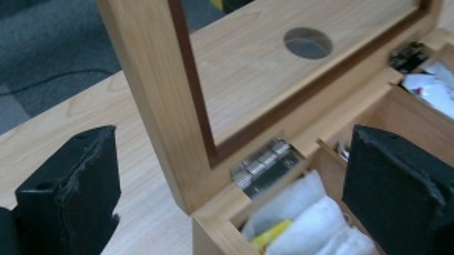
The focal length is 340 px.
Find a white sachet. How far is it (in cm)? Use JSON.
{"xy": [303, 192], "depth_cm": 18.6}
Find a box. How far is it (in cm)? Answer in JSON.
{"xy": [239, 97], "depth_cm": 29.4}
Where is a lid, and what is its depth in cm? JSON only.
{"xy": [217, 108], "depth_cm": 28.7}
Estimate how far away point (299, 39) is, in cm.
34.8
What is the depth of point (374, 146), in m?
0.077
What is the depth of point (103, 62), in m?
1.248
